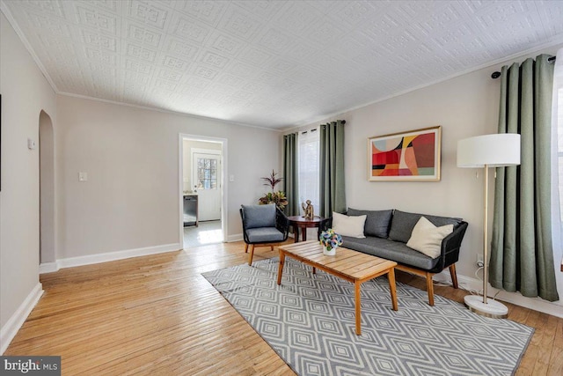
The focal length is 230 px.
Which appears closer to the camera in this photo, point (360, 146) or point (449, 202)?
point (449, 202)

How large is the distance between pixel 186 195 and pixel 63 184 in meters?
3.11

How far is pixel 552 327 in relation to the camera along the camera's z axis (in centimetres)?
200

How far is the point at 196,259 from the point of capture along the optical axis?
150 inches

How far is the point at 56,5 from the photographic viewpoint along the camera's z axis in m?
1.69

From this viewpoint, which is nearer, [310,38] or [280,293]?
[310,38]

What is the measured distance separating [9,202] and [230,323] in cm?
205

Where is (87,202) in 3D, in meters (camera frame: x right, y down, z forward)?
(-3.00, 0.23, 3.58)

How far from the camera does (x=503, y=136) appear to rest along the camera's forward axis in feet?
6.77

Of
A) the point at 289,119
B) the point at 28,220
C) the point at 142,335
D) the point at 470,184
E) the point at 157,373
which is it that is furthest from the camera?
the point at 289,119

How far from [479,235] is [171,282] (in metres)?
3.74

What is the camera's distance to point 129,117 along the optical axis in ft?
12.7

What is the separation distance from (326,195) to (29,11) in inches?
160

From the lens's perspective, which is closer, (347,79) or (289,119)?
(347,79)

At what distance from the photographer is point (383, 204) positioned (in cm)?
359

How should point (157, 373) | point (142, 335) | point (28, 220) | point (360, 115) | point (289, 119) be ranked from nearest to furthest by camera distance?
point (157, 373), point (142, 335), point (28, 220), point (360, 115), point (289, 119)

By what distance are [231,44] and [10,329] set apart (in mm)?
2994

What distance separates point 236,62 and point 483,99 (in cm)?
279

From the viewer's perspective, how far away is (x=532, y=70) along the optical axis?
224cm

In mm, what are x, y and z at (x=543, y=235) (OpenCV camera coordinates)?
(2445, 444, 2160)

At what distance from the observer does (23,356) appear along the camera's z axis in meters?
1.65

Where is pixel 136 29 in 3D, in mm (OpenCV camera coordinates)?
(-1225, -1340, 1957)

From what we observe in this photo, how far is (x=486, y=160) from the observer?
2105 millimetres
